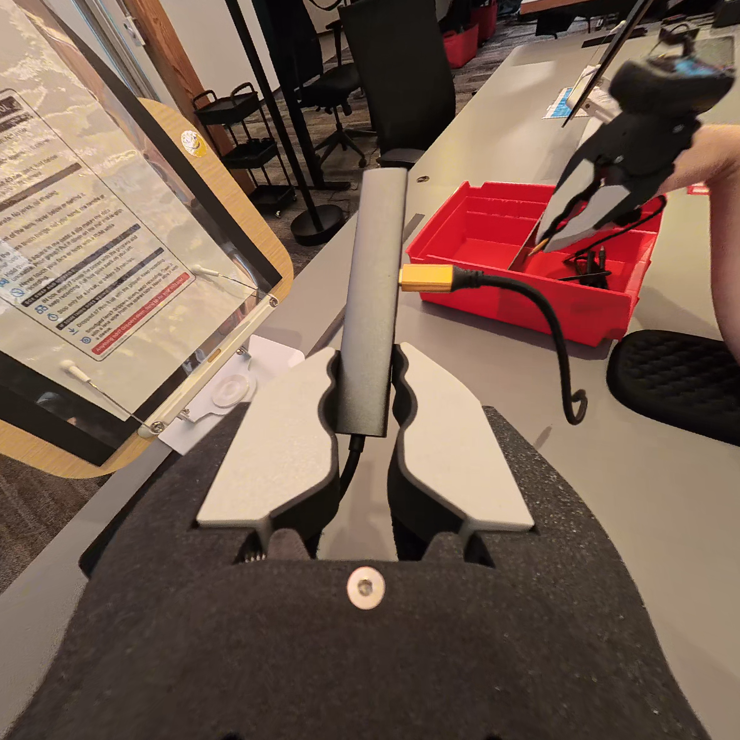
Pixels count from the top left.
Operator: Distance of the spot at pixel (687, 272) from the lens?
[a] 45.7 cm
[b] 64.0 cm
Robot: a
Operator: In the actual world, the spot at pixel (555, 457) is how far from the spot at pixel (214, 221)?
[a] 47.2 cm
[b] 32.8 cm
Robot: a
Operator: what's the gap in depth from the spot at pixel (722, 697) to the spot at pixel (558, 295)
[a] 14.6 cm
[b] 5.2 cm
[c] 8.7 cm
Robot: a
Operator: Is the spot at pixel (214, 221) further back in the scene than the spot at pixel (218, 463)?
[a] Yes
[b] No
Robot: a
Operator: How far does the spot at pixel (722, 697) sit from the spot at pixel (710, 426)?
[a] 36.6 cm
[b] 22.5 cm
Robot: b
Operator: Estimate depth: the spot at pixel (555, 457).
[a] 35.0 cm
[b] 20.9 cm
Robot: a
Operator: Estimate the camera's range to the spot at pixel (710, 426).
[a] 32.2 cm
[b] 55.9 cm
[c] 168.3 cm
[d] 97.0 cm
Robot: a
